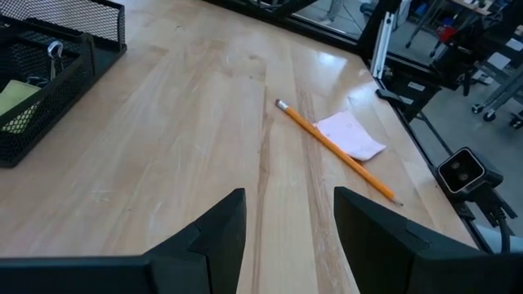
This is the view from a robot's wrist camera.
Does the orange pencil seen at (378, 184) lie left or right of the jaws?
right
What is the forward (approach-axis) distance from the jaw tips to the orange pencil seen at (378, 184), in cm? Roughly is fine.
about 15 centimeters
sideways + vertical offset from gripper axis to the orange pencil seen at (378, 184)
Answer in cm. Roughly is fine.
11 centimeters to the right, 7 centimeters down
